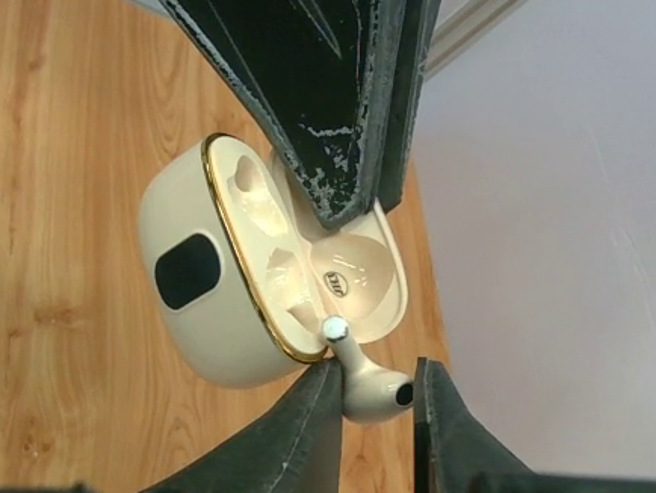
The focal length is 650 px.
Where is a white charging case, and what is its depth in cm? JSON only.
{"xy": [251, 271], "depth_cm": 12.8}
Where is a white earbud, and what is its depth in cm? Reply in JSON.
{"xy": [375, 387], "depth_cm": 13.9}
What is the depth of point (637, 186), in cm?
61.4
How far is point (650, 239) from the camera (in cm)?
59.6
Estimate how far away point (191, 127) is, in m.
0.598
